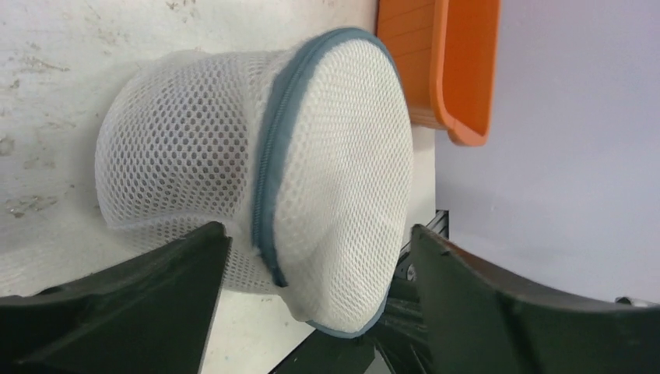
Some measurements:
Of the point at <129, 276> and the point at <486, 253>, the one with the larger depth is the point at <486, 253>.
Measured from the camera, the point at <636, 280> is 590 mm away.
The estimated distance from the point at <486, 253> to the point at <129, 276> is 784 mm.
In this photo, of the point at <440, 346> and the point at <598, 149>, the one closer to the camera is the point at <440, 346>.
A string stretched from the point at <440, 346> to the point at <636, 280> would measure 711 mm.
The distance between the lens and the point at <275, 159> is 124 mm.
The distance from the camera to the point at <634, 275> comes out to 589 mm.
